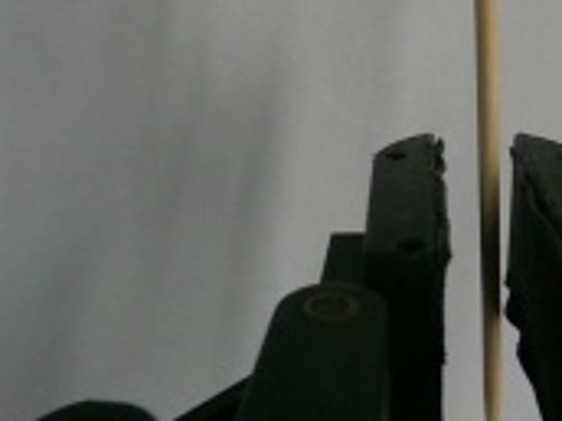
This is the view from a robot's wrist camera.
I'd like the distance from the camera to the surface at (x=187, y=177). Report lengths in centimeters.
12.4 centimeters

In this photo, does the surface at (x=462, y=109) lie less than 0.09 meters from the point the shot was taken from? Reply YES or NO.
NO

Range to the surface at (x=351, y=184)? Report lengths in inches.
5.7 inches

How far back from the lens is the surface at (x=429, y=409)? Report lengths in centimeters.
7.9 centimeters

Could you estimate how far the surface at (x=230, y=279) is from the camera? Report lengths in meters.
0.131 meters

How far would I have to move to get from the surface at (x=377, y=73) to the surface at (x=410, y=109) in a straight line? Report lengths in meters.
0.013 meters

